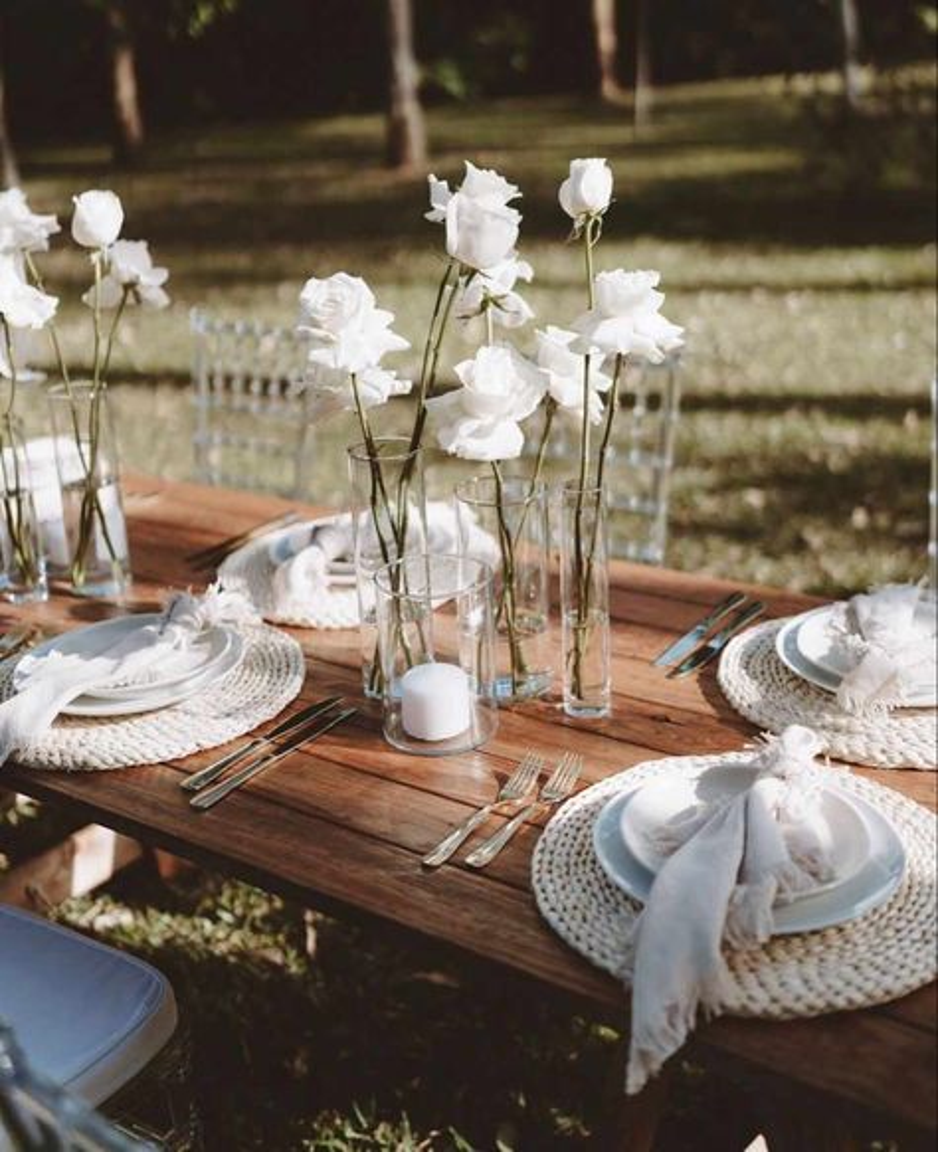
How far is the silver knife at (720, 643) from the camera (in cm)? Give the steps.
Edges: (673, 678), (761, 602)
Real span across the view ≈ 16.1 cm
Span in pixels = sqrt((761 - 673)^2 + (678 - 602)^2) = 116 px
Focal length ≈ 1430 px
Distance from the camera = focal length * real span / span in pixels = 1430 * 16.1 / 116 = 198.5 cm
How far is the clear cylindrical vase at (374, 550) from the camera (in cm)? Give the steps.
Edges: (368, 450), (379, 701)
Real span across the view ≈ 32.2 cm
Span in pixels = sqrt((379 - 368)^2 + (701 - 450)^2) = 251 px
Distance from the camera = focal length * real span / span in pixels = 1430 * 32.2 / 251 = 183.5 cm
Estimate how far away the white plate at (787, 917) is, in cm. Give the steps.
Edges: (597, 860), (905, 870)
Real span across the view ≈ 29.6 cm
Span in pixels = sqrt((905 - 597)^2 + (870 - 860)^2) = 308 px
Distance from the camera = focal length * real span / span in pixels = 1430 * 29.6 / 308 = 137.4 cm
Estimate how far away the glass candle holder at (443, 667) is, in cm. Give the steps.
Edges: (431, 554), (439, 755)
Real span across the view ≈ 24.5 cm
Span in pixels = sqrt((439 - 431)^2 + (755 - 554)^2) = 201 px
Distance from the camera = focal length * real span / span in pixels = 1430 * 24.5 / 201 = 174.3 cm
